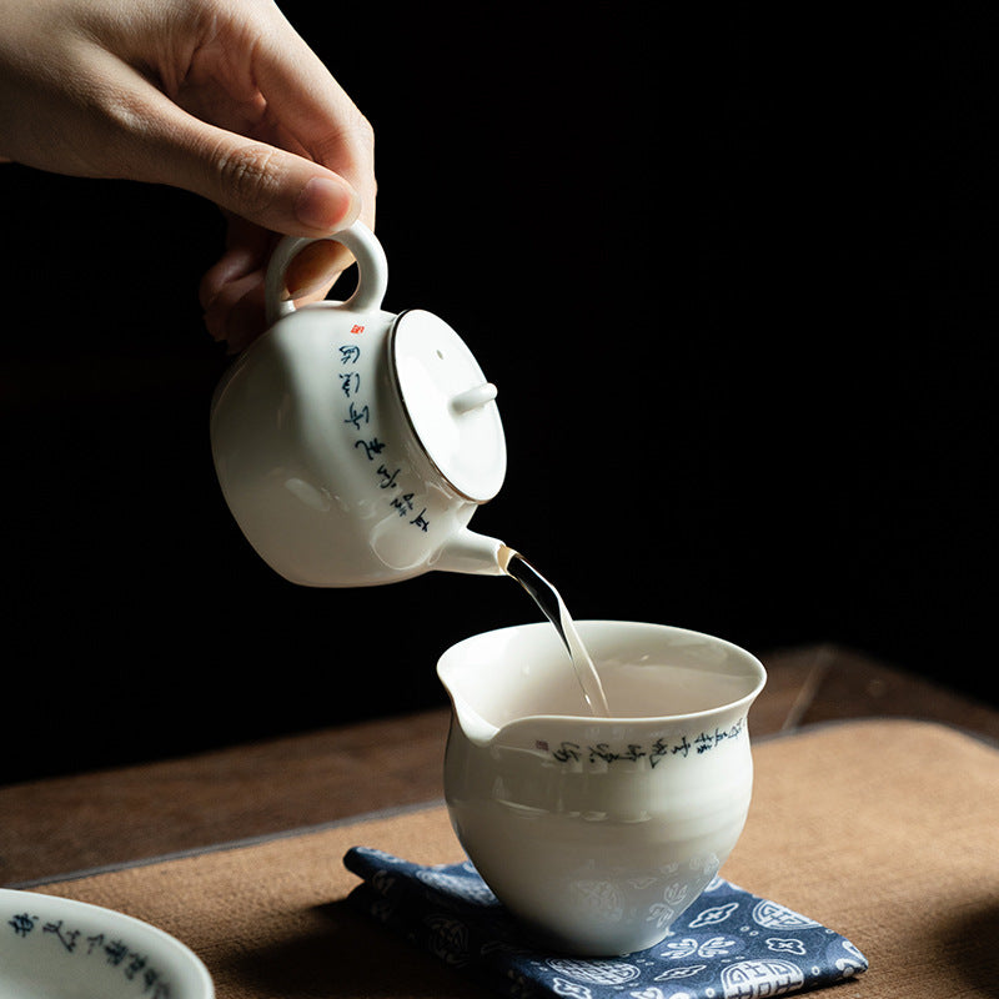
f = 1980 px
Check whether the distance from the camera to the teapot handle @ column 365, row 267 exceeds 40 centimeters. yes
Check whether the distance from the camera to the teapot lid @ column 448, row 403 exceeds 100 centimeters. no
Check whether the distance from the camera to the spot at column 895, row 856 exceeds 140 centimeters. no
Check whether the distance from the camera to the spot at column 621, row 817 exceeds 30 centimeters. yes
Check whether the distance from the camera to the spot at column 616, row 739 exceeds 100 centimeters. no
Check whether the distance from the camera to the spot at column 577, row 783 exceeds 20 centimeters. yes
